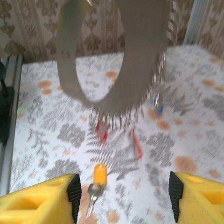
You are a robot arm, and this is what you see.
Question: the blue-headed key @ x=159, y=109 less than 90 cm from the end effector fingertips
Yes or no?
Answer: yes

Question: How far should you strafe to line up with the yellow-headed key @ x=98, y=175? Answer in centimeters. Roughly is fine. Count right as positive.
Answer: -4

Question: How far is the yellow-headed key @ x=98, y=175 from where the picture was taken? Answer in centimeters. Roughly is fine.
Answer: 32

